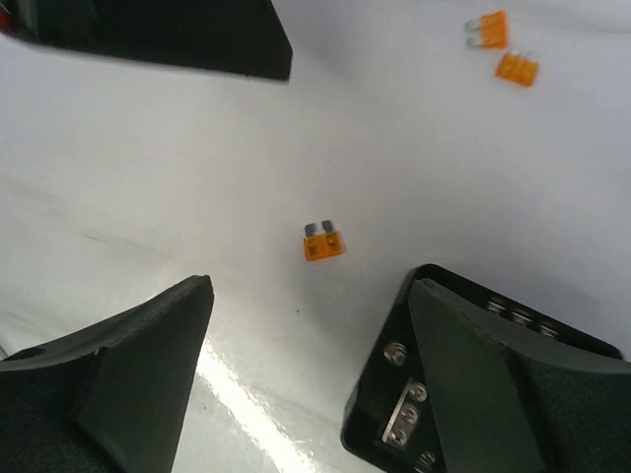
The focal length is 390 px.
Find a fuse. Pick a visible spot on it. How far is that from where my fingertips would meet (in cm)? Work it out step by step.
Where the fingertips would meet: at (303, 286), depth ≈ 14.9 cm
Fuse: at (325, 243), depth ≈ 20.0 cm
Forward = object depth - fingertip depth = 20.0 - 14.9 = 5.1 cm
Right of the fingertips ≈ 1.0 cm
Down from the fingertips ≈ -1.6 cm
Distance = √(forward² + right² + down²) = √(5.1² + 1.0² + (-1.6)²) = 5.4 cm
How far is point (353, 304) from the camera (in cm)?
19.6
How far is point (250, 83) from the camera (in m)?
0.215
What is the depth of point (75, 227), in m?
0.218
